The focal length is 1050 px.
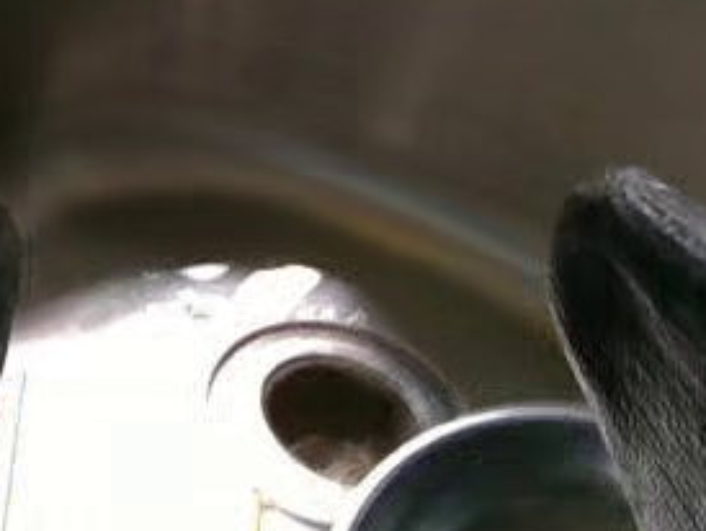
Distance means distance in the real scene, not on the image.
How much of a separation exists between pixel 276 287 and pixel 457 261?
3.29 inches

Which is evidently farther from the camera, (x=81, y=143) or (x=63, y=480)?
(x=81, y=143)

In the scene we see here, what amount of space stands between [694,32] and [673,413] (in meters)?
0.365

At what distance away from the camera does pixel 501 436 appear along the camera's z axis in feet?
1.145

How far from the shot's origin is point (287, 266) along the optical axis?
1.635 ft

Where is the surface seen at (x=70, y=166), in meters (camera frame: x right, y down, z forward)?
(-0.134, -0.047, 0.487)

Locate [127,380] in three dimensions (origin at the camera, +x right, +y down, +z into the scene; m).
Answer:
(-0.093, 0.047, 0.436)

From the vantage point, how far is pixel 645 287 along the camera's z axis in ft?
0.295

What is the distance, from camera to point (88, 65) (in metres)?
0.474

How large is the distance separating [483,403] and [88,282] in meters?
0.178

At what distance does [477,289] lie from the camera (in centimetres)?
49.2

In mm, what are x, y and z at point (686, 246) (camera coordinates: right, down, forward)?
(26, -2, 87)

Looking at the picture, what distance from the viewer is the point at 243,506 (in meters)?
0.405

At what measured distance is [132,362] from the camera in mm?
443

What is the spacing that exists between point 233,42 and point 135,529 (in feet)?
0.746

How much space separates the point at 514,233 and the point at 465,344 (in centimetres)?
5.7

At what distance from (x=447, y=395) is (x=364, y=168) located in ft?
0.379

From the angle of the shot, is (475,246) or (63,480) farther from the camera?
(475,246)

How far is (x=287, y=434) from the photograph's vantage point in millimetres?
438

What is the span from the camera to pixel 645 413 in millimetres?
91
